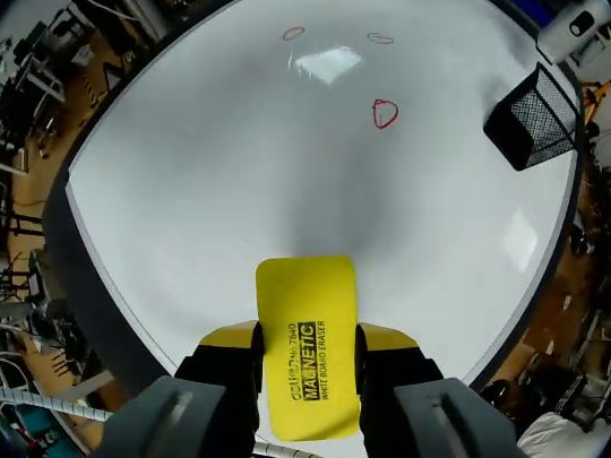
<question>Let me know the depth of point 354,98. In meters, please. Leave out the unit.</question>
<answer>0.208</answer>
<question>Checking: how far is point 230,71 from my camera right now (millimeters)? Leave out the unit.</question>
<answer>220</answer>
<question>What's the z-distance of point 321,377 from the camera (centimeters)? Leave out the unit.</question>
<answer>9.4</answer>
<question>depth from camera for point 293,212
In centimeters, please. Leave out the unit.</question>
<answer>20.3</answer>
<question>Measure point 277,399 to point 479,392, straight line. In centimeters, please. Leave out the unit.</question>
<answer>26.2</answer>
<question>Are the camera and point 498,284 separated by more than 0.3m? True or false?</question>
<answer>False.</answer>
